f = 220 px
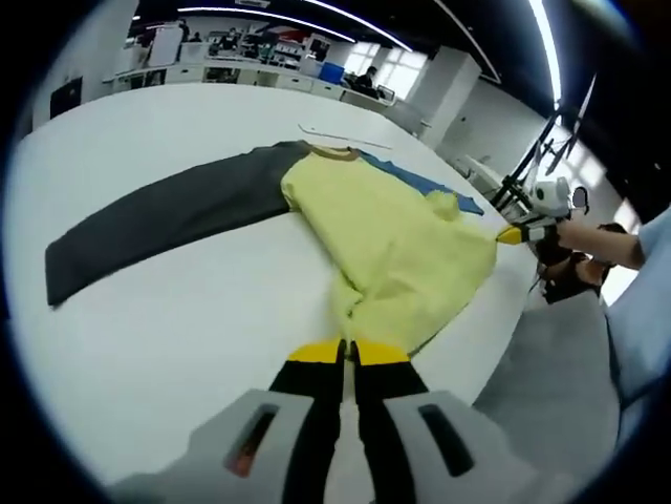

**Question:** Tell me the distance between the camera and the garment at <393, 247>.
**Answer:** 25.2 cm

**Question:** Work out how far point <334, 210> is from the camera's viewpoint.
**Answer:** 26.8 cm

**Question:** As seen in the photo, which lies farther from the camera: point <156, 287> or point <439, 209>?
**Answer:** point <439, 209>

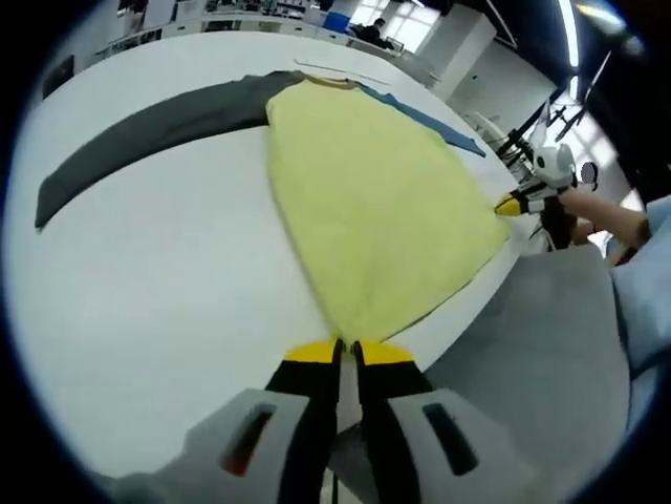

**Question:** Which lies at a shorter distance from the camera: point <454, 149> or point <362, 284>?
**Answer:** point <362, 284>

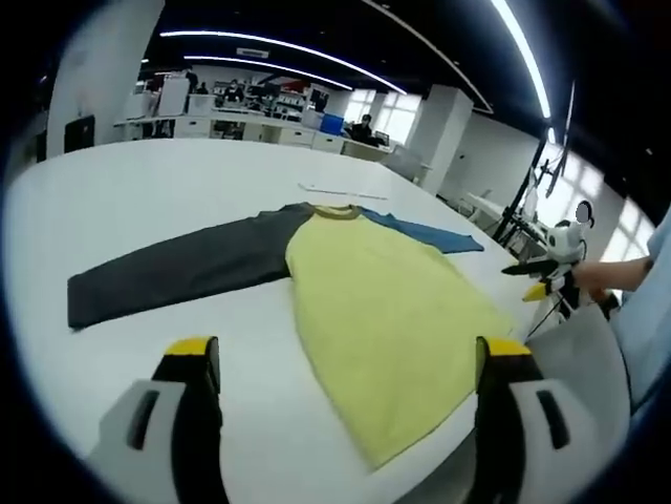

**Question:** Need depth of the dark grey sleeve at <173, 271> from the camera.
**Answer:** 20.3 cm

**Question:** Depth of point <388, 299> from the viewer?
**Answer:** 29.4 cm

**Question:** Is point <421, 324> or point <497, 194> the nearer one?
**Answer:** point <421, 324>

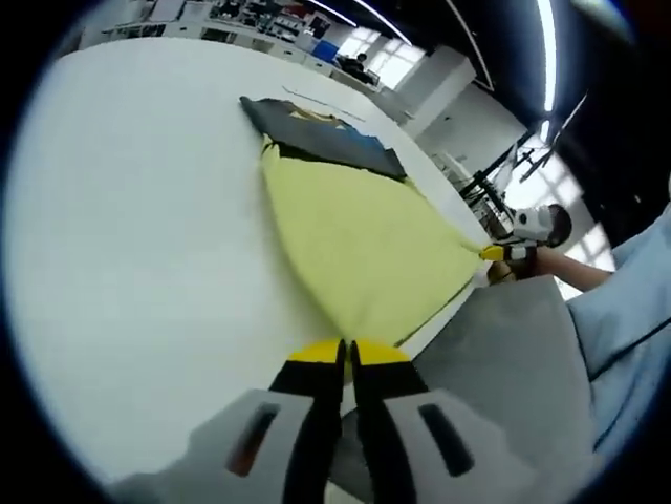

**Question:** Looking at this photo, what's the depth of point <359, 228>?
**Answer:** 23.0 cm

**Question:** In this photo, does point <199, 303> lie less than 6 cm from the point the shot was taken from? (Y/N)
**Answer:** N

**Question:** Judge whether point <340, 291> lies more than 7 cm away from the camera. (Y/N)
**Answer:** Y

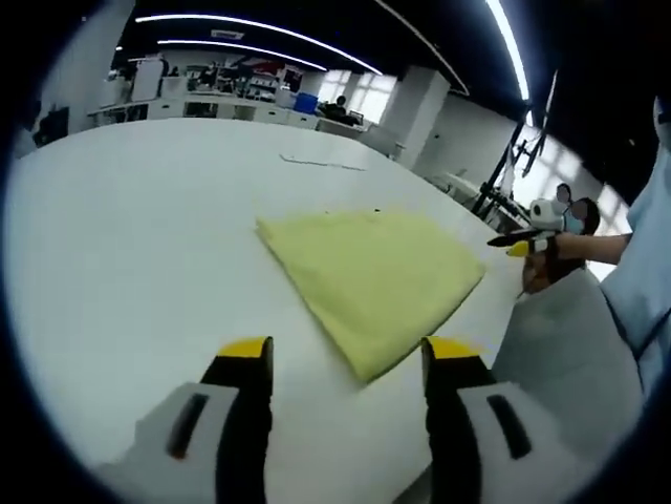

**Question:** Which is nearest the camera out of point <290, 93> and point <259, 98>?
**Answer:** point <290, 93>

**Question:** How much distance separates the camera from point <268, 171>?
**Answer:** 42.4 cm

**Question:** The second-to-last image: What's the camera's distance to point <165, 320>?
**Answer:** 9.5 cm

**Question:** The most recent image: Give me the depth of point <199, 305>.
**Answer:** 15.5 cm

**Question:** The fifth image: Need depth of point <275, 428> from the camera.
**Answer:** 10.3 cm

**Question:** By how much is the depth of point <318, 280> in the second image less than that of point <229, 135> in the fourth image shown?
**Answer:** 7.8 cm

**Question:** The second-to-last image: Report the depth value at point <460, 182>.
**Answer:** 219.1 cm

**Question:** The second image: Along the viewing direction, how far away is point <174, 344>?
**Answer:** 9.0 cm

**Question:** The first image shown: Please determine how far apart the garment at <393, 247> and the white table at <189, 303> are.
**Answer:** 21.7 cm

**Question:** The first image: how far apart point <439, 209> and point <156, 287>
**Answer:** 41.6 cm

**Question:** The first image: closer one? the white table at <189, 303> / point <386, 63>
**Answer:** the white table at <189, 303>

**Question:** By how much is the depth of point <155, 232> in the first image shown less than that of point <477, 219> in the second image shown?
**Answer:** 12.5 cm

